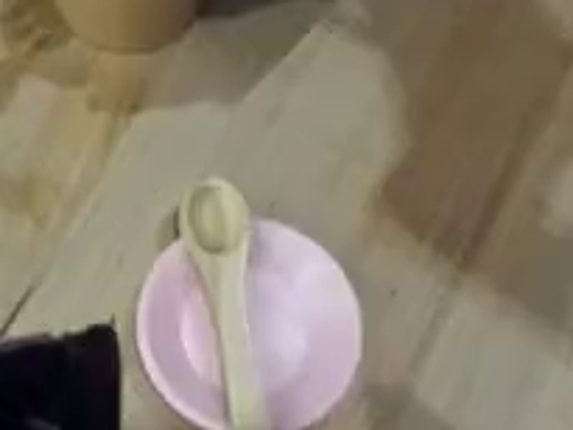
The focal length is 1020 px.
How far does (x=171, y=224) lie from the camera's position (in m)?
0.372

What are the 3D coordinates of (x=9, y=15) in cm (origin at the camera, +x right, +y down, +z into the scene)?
(-10.7, -7.8, 38.8)

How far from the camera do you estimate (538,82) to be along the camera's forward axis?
42.5 centimetres

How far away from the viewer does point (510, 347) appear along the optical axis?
383 millimetres

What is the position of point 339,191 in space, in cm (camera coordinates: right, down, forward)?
(1.9, -0.9, 39.1)

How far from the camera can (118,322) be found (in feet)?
1.160

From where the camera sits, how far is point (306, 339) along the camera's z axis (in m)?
0.361

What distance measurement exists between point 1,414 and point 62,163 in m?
0.245

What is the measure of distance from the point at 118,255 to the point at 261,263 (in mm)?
51

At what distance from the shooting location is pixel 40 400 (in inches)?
5.42

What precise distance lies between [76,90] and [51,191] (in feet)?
0.138

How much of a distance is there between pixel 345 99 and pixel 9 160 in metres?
0.131

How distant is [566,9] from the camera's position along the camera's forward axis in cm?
44.1

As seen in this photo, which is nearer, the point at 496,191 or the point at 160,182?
the point at 160,182

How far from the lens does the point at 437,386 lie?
0.372 m

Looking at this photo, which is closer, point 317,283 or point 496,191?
point 317,283

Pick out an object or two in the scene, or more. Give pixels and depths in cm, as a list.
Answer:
- spoon (225, 325): 35.1 cm
- pink plate (289, 325): 36.2 cm

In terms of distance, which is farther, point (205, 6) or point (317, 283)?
point (205, 6)
